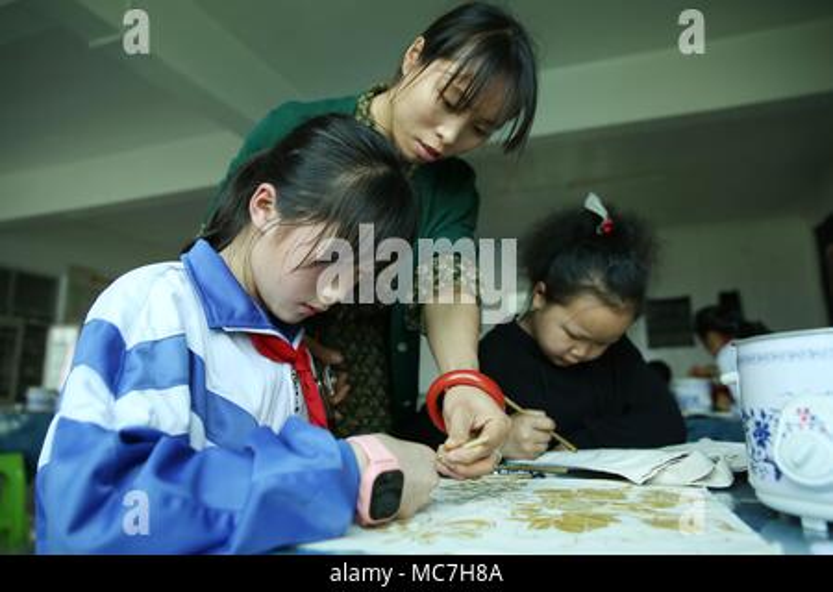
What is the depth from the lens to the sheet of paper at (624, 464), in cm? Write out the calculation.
Edges: (521, 459), (744, 471)
Actual size across the line of sight: about 25.2 cm
Size in the image = sqrt((744 - 521)^2 + (471 - 459)^2) = 223 px
Focal length: about 600 px
Depth = focal length * actual size / size in the image = 600 * 25.2 / 223 = 67.8 cm
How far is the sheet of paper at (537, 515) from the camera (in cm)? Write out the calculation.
Edges: (298, 547), (779, 547)
Actual size across the line of sight: about 36.5 cm
Size in the image = 779 - 298 = 481 px
Depth = focal length * actual size / size in the image = 600 * 36.5 / 481 = 45.5 cm
